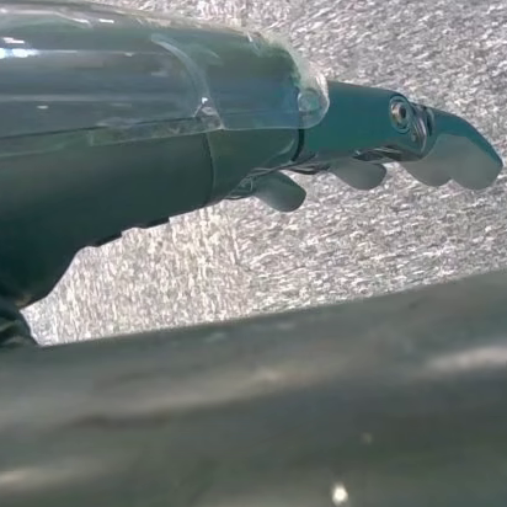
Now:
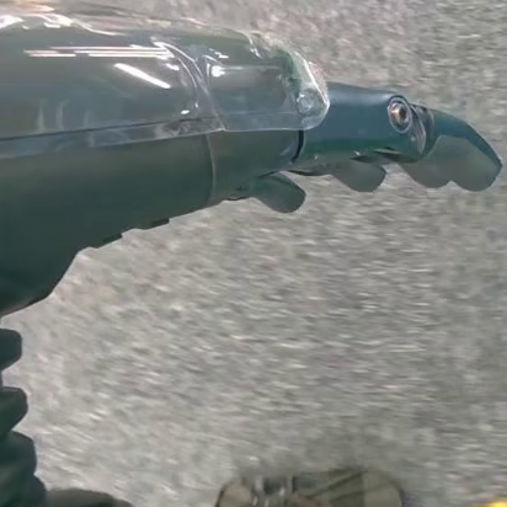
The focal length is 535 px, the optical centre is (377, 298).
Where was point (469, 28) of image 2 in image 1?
out of view
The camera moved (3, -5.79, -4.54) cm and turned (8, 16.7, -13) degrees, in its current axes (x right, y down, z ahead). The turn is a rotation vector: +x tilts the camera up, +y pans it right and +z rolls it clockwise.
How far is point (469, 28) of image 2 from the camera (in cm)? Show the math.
In image 1: out of view, so can't triangulate
Depth ~ 49.3 cm
